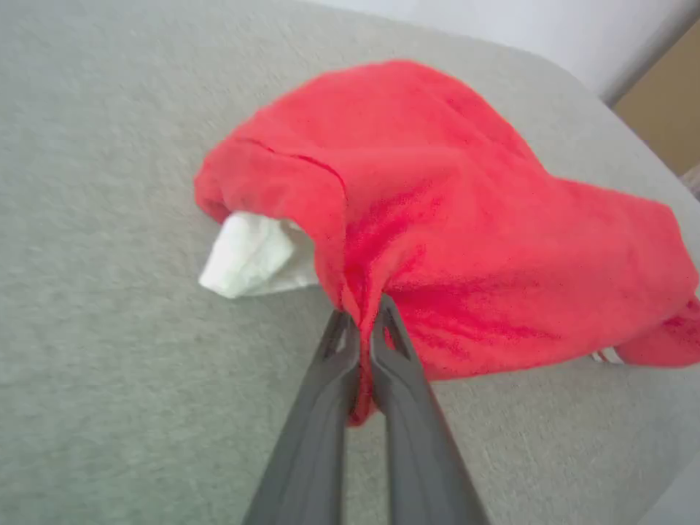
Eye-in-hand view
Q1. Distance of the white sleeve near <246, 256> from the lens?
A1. 13.3 cm

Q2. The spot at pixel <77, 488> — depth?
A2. 10.7 cm

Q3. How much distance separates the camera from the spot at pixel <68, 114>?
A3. 16.5 cm

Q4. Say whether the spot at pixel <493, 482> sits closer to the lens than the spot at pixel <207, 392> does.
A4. no

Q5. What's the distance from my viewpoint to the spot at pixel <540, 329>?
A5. 14.5 cm

